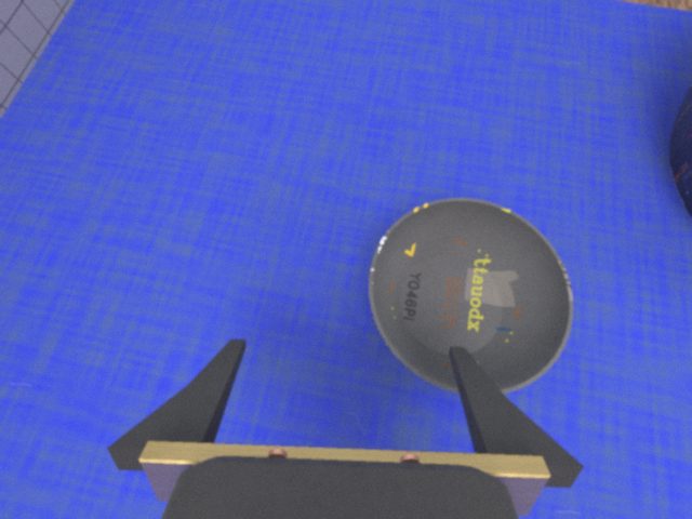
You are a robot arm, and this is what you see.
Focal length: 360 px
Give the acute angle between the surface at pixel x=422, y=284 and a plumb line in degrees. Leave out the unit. 90
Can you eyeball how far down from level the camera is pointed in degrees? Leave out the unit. 71
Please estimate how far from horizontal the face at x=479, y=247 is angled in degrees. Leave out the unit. 49
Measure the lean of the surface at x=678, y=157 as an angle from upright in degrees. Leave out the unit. 25
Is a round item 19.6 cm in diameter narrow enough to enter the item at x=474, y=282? no
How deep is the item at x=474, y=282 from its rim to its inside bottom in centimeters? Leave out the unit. 3.5
